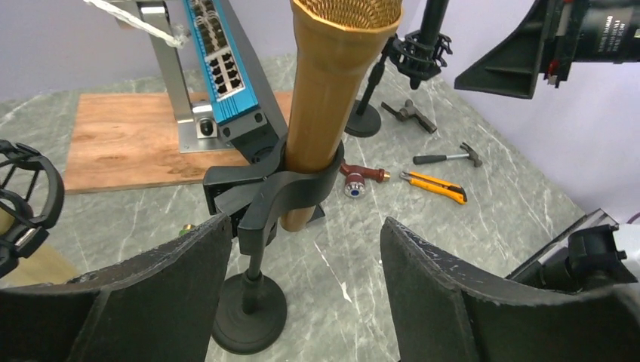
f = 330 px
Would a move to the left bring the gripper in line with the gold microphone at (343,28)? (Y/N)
N.
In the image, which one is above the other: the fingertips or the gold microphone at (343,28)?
The gold microphone at (343,28).
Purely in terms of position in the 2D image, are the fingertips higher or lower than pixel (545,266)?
Higher.
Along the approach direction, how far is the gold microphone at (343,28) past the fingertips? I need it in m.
0.044
